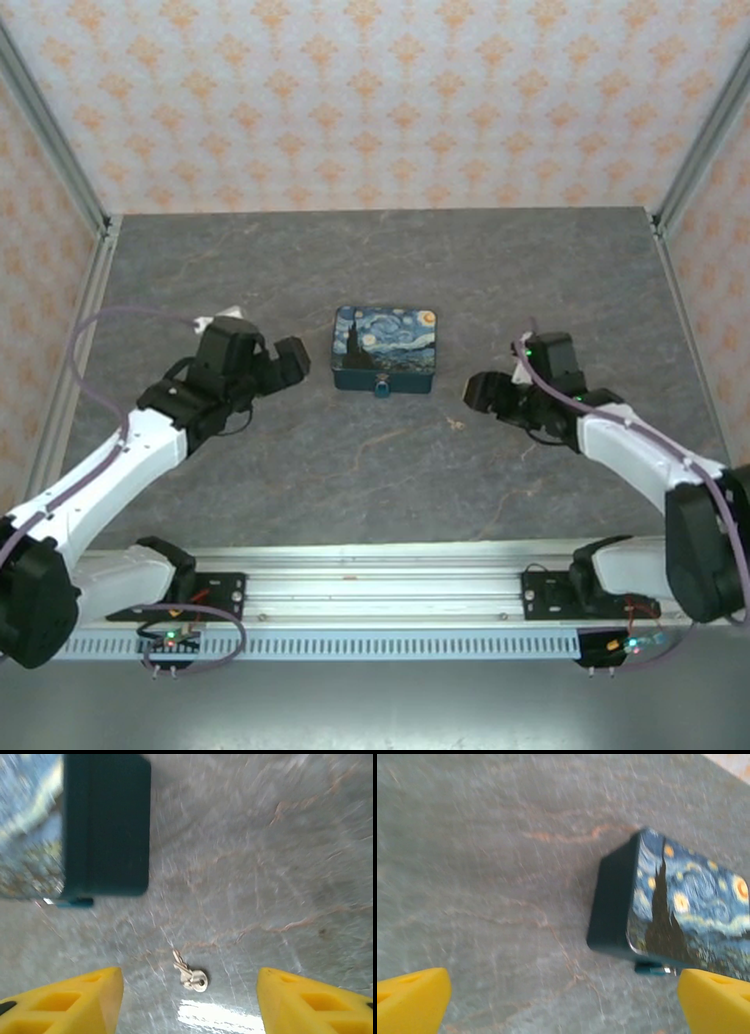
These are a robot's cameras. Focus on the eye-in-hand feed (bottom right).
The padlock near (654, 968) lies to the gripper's right.
